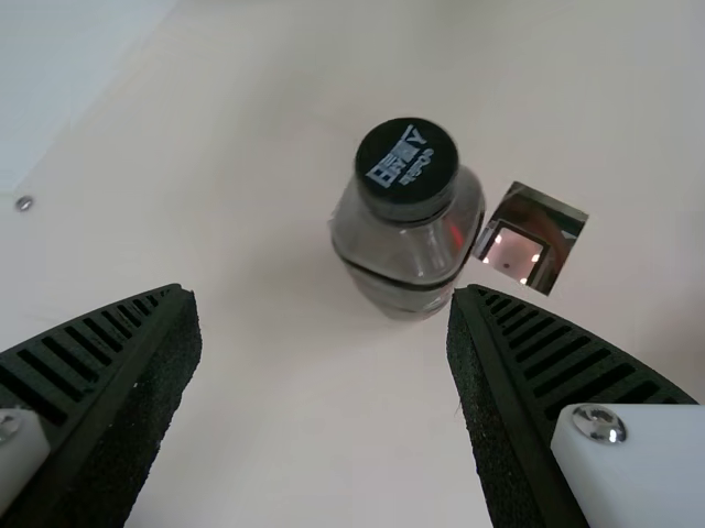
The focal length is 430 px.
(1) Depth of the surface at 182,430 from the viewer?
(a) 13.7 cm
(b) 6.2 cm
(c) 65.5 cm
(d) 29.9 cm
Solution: d
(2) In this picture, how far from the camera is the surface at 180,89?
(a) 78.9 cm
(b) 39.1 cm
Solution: b
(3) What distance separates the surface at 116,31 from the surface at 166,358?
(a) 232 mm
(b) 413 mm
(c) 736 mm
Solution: b
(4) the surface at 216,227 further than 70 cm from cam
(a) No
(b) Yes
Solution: a
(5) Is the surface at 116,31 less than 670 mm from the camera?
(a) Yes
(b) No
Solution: a
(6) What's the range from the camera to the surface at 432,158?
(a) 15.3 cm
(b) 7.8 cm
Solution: a
